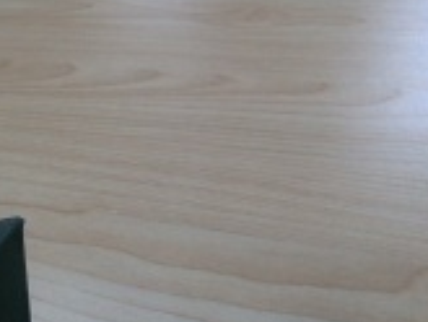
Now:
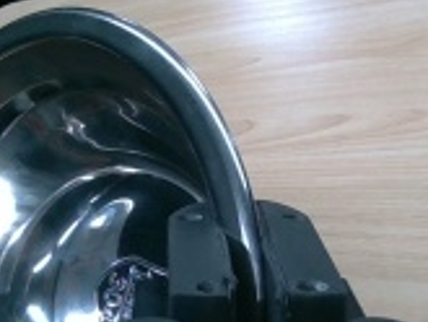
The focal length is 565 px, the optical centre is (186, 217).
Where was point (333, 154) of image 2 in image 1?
[141, 106]
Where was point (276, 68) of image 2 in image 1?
[104, 17]
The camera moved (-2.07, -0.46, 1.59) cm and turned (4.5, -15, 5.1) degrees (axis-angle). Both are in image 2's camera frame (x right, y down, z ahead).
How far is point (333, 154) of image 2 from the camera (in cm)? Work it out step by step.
In image 1: (141, 106)
Lens distortion: small
Corrected for the turn = (141, 106) rotated by (-4.5, 15, -5.1) degrees = (282, 148)
Shift in x = 282 - 333 = -51 px
Pixels from centre = 282 - 186 = 96 px
Depth = (focal length · move right - pixels from centre · move ahead) / shift = (565 · (-2.07) - 96 · 1.59) / (-51) = (-1169.55 - 152.64) / (-51) = -1322.19 / (-51) = 25.9 cm
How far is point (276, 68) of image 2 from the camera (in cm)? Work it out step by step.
In image 1: (104, 17)
Lens distortion: small
Corrected for the turn = (104, 17) rotated by (-4.5, 15, -5.1) degrees = (238, 68)
Shift in x = 238 - 276 = -38 px
Pixels from centre = 238 - 186 = 52 px
Depth = (focal length · move right - pixels from centre · move ahead) / shift = (565 · (-2.07) - 52 · 1.59) / (-38) = (-1169.55 - 82.68) / (-38) = -1252.23 / (-38) = 33.0 cm
